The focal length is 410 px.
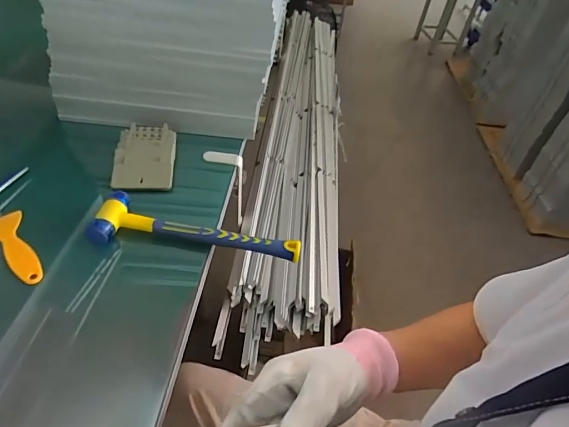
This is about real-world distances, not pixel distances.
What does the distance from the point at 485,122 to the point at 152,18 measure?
226.3 centimetres

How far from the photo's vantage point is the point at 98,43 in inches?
23.69

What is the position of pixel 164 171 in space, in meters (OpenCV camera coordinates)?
(-0.181, -0.063, 0.604)

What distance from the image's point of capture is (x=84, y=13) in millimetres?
576

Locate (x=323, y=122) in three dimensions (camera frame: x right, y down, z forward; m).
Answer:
(0.102, -0.247, 1.105)

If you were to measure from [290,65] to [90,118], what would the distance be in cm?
72.8

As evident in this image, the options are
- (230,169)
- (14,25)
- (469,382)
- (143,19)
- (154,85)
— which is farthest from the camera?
(14,25)

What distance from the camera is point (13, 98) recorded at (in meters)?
1.186

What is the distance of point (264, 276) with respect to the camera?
67.8cm

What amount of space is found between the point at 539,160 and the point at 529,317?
1.853 meters

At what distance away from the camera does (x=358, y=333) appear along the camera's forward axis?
0.333 meters

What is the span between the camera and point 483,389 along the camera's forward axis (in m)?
0.263

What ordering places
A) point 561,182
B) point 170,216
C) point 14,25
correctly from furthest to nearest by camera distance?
point 561,182 → point 14,25 → point 170,216

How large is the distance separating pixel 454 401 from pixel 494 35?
8.390 feet

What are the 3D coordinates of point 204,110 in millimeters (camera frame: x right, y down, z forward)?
(-134, -171, 674)

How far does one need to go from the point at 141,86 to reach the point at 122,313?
654mm

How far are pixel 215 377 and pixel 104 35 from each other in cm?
54.1

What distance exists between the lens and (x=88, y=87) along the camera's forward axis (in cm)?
65.2

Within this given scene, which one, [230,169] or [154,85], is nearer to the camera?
[154,85]

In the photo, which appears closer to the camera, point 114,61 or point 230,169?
point 114,61

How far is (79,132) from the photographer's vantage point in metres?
0.709

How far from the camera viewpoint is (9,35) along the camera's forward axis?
128.8 centimetres

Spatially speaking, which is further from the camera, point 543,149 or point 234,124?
point 543,149
